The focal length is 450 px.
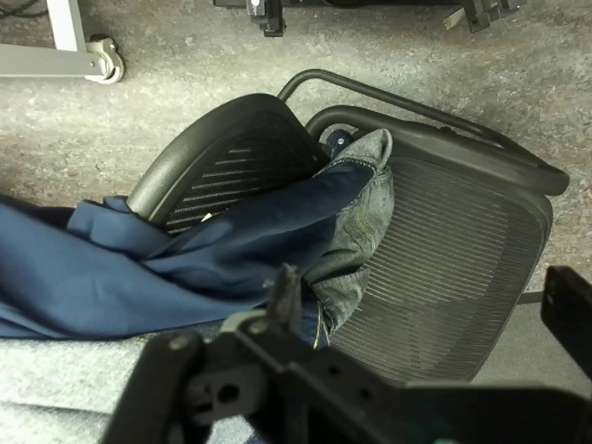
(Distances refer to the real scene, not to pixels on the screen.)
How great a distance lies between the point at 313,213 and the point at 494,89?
98.2cm

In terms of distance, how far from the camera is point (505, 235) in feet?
2.69

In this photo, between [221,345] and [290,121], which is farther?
[290,121]

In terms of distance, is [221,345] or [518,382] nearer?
[221,345]

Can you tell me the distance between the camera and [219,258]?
0.34 metres

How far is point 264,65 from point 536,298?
1058 mm

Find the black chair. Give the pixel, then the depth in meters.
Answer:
[448, 247], 0.844 meters

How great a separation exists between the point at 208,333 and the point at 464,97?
1.07 meters

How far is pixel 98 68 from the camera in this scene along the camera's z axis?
45.41 inches

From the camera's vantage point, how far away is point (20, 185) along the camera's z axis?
138.8cm

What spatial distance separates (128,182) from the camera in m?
1.35

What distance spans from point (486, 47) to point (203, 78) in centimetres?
74.9

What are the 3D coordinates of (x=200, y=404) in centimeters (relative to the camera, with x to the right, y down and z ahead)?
(-2.3, 4.5, 11.3)

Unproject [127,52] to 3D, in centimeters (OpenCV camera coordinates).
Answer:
(-43.9, -44.6, 123.1)

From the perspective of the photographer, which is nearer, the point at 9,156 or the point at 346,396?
the point at 346,396

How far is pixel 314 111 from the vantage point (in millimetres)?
1237

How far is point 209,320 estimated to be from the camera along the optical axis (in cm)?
33.7

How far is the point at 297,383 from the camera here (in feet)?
0.30
